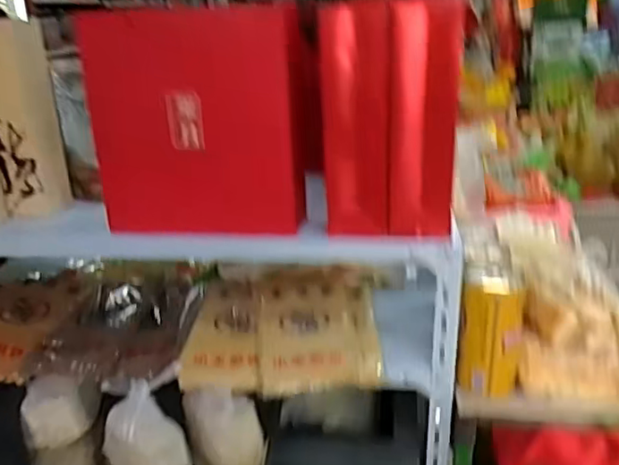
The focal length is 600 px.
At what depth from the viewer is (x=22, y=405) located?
0.967 m

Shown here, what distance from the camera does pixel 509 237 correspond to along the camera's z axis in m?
1.215

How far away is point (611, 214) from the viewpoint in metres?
2.475

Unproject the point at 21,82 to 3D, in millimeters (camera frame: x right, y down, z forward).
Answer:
(-463, -241, 960)

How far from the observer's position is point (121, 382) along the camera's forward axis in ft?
3.009

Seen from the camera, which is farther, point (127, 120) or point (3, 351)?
point (3, 351)

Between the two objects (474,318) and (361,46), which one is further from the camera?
(474,318)

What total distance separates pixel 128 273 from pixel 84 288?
0.375 ft

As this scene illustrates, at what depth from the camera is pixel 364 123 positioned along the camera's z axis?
31.14 inches

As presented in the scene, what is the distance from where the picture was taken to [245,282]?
3.729 ft

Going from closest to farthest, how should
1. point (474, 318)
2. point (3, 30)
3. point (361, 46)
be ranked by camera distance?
point (361, 46), point (474, 318), point (3, 30)

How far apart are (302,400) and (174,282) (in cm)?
42.4

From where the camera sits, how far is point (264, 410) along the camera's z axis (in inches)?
36.07

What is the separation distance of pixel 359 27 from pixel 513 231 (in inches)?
25.49

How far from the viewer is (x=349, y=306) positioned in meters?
1.032

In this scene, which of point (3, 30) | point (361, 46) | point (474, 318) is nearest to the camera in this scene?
point (361, 46)

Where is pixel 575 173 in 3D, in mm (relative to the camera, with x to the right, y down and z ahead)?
(1129, -252, 2528)

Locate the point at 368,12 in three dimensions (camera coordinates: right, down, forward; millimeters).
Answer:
(73, -272, 735)

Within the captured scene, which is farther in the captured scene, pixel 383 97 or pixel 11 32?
pixel 11 32

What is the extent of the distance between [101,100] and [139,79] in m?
0.063

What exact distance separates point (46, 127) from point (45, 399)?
448 millimetres

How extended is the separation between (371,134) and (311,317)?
0.338 meters

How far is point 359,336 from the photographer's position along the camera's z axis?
0.940 meters
